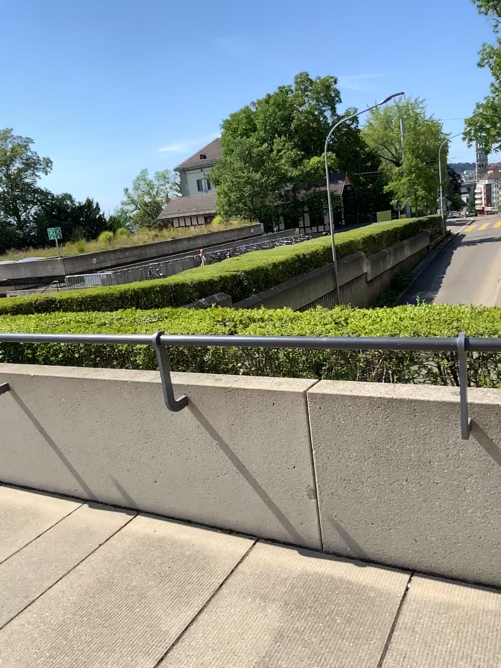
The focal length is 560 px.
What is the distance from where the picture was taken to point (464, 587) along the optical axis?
2223 millimetres

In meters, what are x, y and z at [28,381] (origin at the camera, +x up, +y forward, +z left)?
(-0.33, 3.36, 1.33)

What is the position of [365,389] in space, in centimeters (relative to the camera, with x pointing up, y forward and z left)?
(-26, 229, -48)

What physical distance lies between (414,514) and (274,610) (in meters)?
0.70

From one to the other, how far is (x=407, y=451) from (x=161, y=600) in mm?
1199

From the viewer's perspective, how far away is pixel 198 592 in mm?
2361

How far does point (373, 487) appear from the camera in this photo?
2379 millimetres

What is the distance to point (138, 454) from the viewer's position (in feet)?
9.84

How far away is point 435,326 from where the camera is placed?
10.0 ft

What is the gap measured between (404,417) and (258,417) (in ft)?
2.20

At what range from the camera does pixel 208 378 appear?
269 cm

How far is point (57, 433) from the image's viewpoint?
10.7 ft

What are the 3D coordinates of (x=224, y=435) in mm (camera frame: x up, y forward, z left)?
(-527, 2682, 120)

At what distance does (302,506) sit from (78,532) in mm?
1220

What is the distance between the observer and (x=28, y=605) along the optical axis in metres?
2.39

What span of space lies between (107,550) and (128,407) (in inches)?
27.9

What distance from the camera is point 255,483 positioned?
105 inches

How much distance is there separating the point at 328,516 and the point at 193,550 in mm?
680
